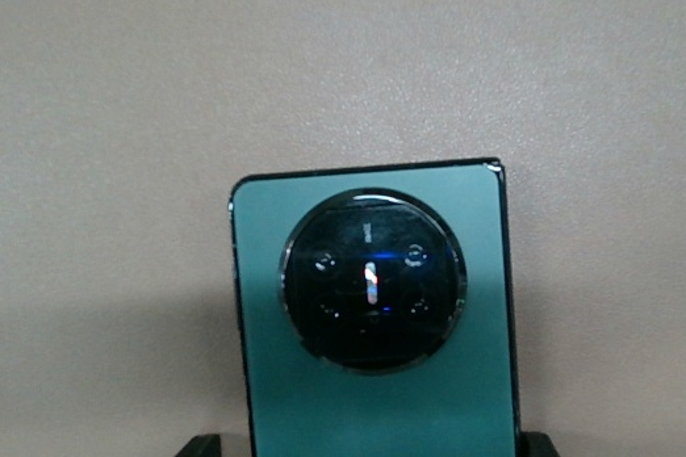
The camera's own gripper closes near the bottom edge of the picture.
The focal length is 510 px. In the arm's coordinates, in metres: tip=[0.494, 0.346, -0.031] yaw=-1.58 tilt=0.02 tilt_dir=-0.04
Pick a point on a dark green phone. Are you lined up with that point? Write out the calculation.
Dark green phone: pixel (375, 276)
Where the gripper would land: (371, 445)
Gap right in the picture ~ 0.004 m
Gap up in the picture ~ 0.059 m
Picture right, in the arm's axes = (cos(yaw), sin(yaw)) = (cos(-1.58), sin(-1.58)) = (-0.009, -1.000)
Picture up, in the arm's axes = (-sin(yaw), cos(yaw)) = (1.000, -0.009)
Move = gap right * picture right + gap up * picture up = 0.004 * (-0.009, -1.000) + 0.059 * (1.000, -0.009) = (0.059, -0.005) m
New position = tip + move = (0.494, 0.346) + (0.059, -0.005) = (0.553, 0.341) m
Distance to move = sqrt(0.059**2 + (-0.005)**2) = 0.059 m
Lined up (within 0.02 m)? 0.059 >= 0.02, so no
